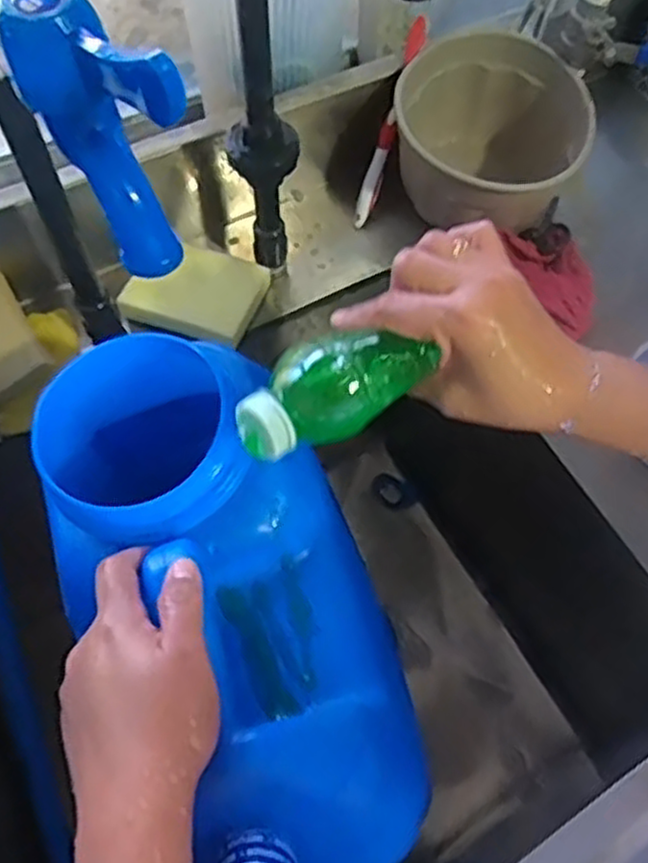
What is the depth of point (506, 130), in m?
0.615
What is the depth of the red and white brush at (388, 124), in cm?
66.6
